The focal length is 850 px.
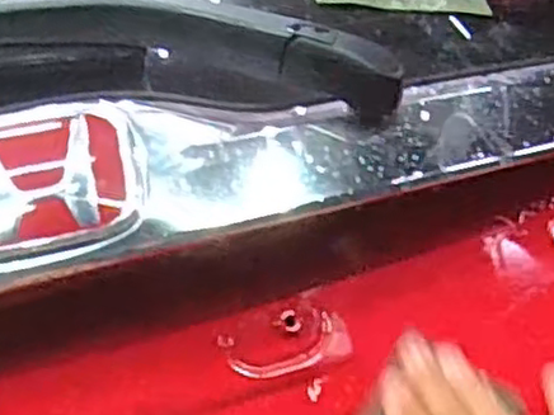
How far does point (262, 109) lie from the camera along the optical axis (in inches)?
18.42

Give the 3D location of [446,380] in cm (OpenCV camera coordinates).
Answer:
(8.8, 8.9, 43.8)

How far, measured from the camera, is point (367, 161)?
1.465ft

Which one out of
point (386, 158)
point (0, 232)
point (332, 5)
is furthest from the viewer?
point (332, 5)

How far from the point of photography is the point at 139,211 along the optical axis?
1.372 ft

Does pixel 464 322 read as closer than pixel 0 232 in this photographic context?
No

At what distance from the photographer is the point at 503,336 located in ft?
1.515

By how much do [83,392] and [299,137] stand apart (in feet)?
0.552

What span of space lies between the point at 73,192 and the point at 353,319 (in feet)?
0.532

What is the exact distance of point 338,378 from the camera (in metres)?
0.450

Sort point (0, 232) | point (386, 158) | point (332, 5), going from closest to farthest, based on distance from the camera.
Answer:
point (0, 232), point (386, 158), point (332, 5)

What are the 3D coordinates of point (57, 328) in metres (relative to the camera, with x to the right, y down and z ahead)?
(-0.109, 0.060, 0.440)

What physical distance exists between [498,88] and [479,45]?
47 mm

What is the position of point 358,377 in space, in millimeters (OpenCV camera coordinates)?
(44, 90, 451)

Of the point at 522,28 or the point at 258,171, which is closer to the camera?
the point at 258,171

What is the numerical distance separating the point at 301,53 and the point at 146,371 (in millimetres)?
183

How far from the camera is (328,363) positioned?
17.83 inches

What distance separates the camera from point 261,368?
449 millimetres

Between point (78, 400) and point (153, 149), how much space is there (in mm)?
130

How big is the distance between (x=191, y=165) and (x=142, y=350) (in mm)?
99

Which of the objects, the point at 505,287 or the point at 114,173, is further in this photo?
the point at 505,287

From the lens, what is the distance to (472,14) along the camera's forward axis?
554 mm

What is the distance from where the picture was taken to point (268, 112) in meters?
0.464
